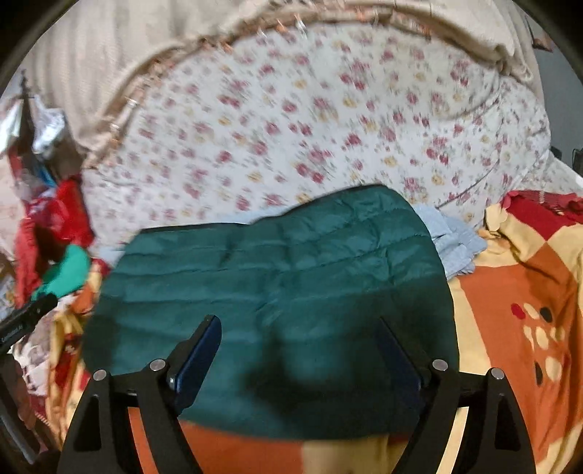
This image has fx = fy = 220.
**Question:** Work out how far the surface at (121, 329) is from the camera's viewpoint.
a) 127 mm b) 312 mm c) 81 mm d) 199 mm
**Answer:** d) 199 mm

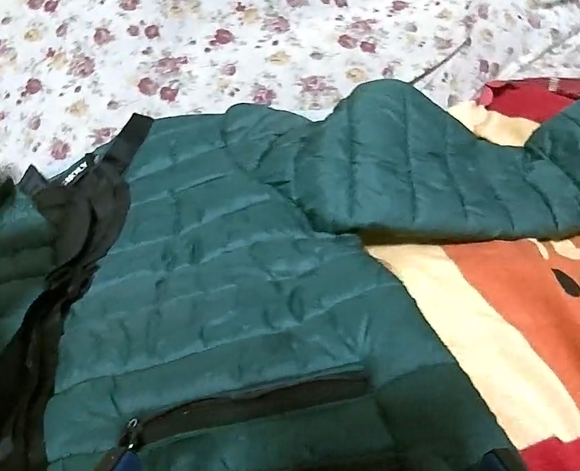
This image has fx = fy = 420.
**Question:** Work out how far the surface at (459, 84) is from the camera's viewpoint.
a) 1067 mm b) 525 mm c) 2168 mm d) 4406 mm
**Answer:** b) 525 mm

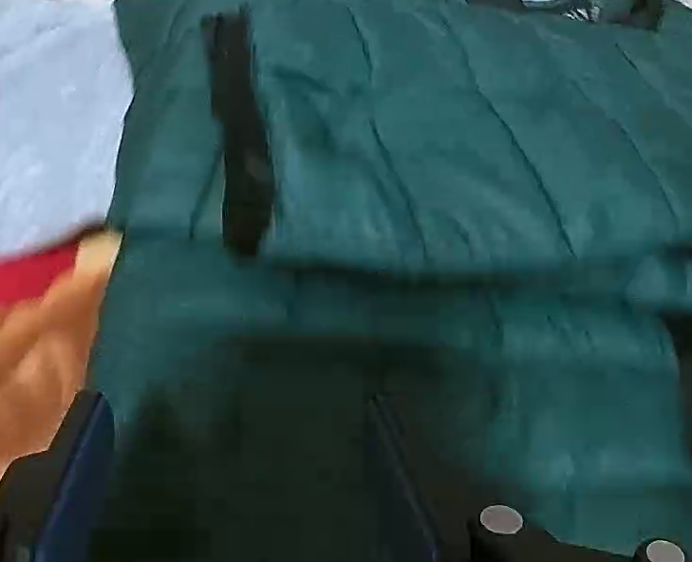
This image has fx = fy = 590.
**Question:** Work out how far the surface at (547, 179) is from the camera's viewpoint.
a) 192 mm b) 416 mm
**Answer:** a) 192 mm

